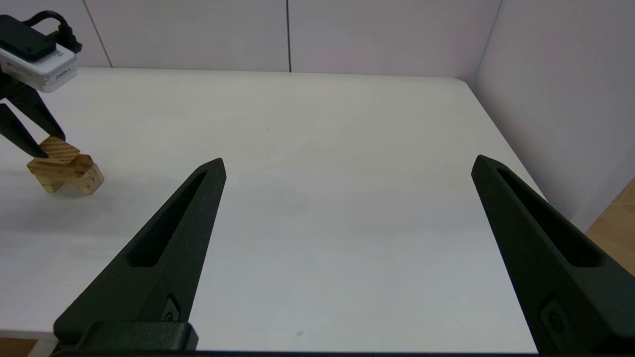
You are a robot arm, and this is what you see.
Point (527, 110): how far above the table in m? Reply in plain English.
Point (527, 110) is 0.029 m above the table.
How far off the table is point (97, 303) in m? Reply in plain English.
Relative to the table, the height of point (97, 303) is 0.188 m.
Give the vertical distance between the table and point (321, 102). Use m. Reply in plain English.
Measured up from the table, point (321, 102) is at 0.000 m.
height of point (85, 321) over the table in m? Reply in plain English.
Relative to the table, the height of point (85, 321) is 0.188 m.
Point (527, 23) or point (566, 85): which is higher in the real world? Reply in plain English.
The one that's higher is point (527, 23).
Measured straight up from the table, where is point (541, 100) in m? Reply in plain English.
Measured up from the table, point (541, 100) is at 0.056 m.
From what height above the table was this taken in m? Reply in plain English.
The camera is 0.250 m above the table.
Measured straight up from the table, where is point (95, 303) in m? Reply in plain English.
Point (95, 303) is 0.188 m above the table.
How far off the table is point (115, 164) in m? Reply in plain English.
Point (115, 164) is 0.000 m above the table.
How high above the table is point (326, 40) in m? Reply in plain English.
Measured up from the table, point (326, 40) is at 0.067 m.
